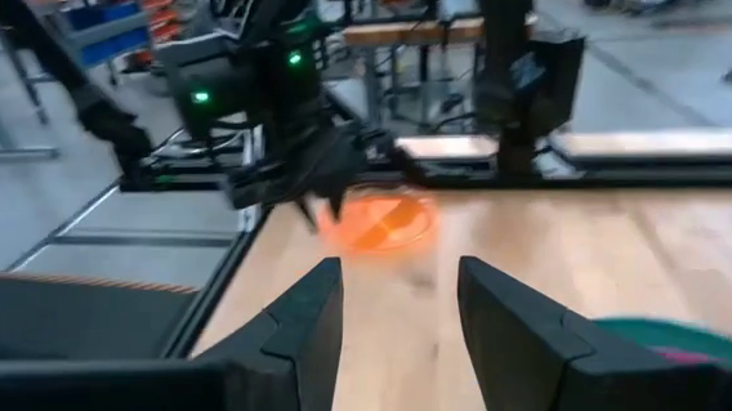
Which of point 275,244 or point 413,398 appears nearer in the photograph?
point 413,398

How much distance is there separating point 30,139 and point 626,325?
449.8 centimetres

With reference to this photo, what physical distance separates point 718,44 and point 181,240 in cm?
496.8

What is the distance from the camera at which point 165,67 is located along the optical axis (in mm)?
309

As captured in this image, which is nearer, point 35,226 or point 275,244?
point 275,244

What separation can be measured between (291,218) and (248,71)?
0.28 meters

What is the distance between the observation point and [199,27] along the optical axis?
0.33 metres

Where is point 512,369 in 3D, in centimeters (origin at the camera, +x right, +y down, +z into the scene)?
(2.7, 3.0, 7.6)

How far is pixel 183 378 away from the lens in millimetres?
35

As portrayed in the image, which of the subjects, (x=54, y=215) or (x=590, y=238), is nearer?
(x=590, y=238)

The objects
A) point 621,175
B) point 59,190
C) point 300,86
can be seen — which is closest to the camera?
point 300,86

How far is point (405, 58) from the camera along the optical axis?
354.0cm

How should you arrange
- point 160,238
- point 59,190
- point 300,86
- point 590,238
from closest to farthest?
point 300,86 → point 590,238 → point 160,238 → point 59,190

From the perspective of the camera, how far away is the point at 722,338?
317mm

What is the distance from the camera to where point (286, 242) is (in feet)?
1.77

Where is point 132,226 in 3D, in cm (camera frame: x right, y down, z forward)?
(-130.7, 11.5, 230.5)

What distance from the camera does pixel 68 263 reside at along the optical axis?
205.7 centimetres

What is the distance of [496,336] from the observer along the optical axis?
8.2cm

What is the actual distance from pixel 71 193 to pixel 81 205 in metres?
0.22

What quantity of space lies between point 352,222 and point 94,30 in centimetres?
392.4

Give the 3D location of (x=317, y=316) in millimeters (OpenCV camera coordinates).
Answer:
(-8, 19, 72)

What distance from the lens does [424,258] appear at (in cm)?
48.8

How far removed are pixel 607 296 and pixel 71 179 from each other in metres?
3.37
